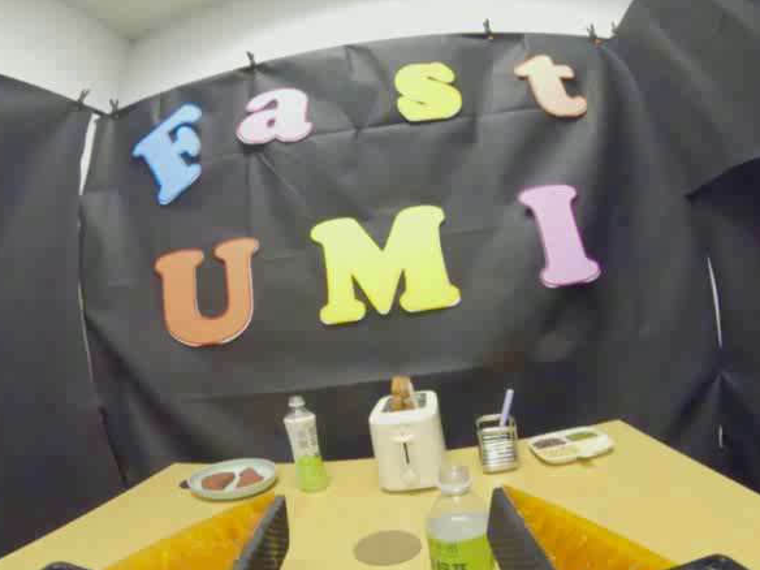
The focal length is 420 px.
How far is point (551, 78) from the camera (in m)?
1.02
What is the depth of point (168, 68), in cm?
115.1
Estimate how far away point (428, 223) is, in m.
1.03
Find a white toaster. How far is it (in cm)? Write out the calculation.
Position in the image: (407, 440)
Opposite edges: (372, 448), (442, 436)
Apparent span = √((442 − 372)² + (448 − 436)²) = 71 px
True span ≈ 12.4 cm
Distance = focal length × true span / apparent span = 420 × 12.4 / 71 = 73.4 cm
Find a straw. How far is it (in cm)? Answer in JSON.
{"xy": [506, 406], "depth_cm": 80.7}
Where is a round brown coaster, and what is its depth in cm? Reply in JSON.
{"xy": [387, 547], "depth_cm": 49.4}
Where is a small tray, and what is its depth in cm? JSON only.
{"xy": [570, 445], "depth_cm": 73.6}
